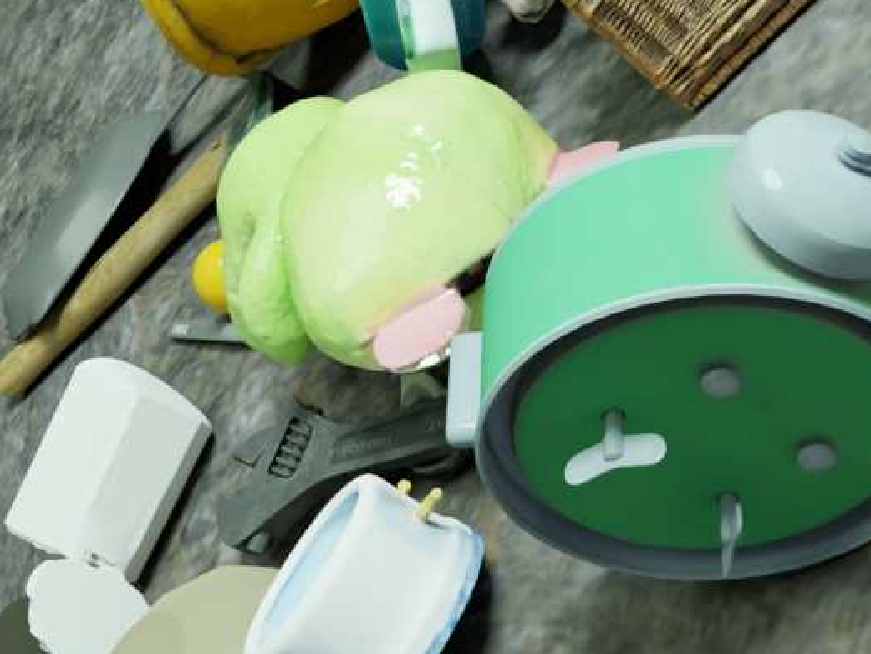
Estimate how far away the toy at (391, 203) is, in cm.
62.6
